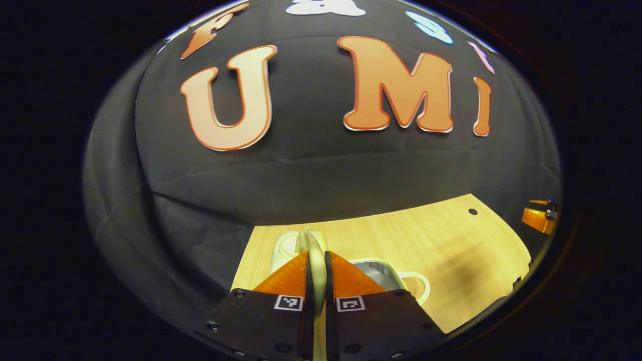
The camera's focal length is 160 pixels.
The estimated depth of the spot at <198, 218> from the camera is 54.0cm.
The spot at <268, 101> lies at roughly 32.6cm from the camera.
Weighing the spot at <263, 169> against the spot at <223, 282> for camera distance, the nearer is the spot at <263, 169>.
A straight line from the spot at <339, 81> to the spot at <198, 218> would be 76.6cm long.
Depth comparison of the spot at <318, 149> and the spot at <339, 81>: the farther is the spot at <318, 149>.
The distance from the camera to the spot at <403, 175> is 48.7cm.
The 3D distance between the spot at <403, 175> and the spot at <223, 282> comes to 102.9cm.
